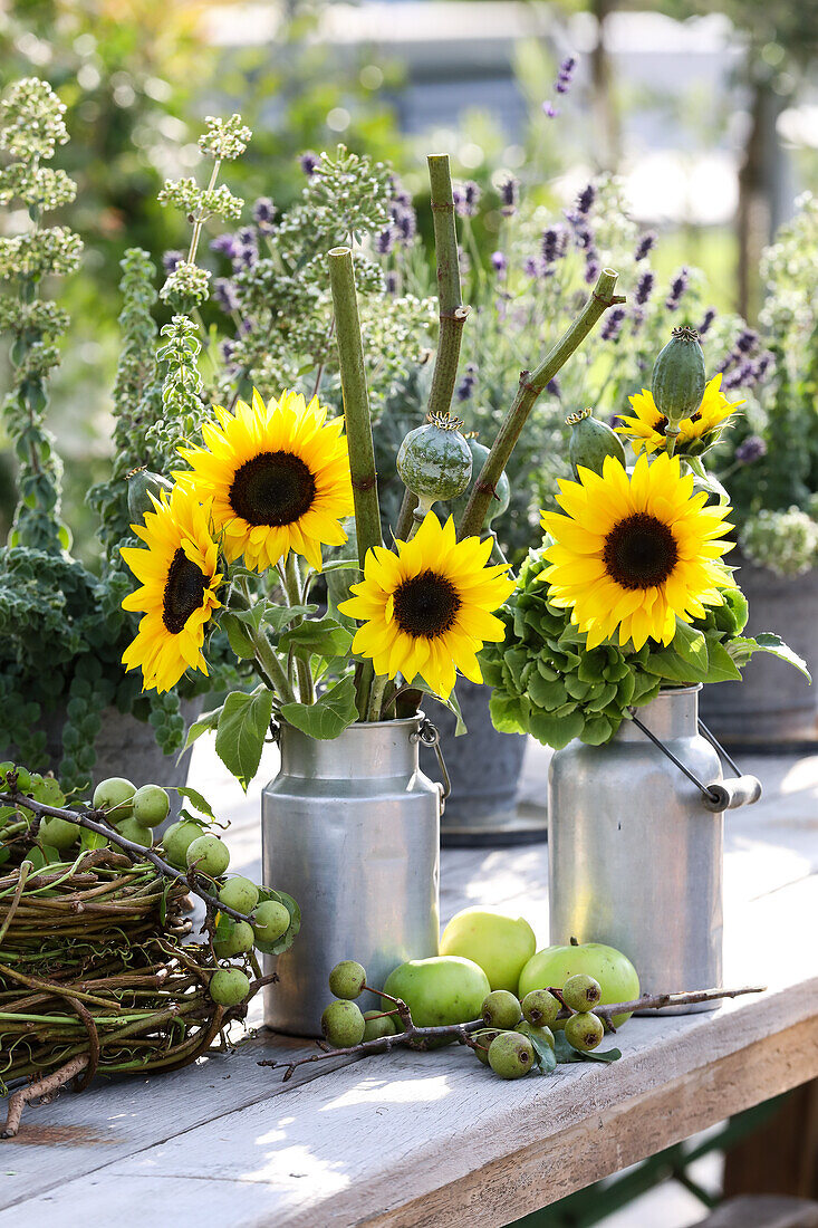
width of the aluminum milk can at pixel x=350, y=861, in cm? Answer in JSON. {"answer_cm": 11}
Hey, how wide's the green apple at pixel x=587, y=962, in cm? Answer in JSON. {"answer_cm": 7}
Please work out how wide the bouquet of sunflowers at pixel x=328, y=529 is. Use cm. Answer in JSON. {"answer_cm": 23}
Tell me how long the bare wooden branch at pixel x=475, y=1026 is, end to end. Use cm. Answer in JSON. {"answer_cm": 32}
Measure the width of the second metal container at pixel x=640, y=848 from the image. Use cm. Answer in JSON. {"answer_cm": 12}
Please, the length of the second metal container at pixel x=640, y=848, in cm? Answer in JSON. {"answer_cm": 20}
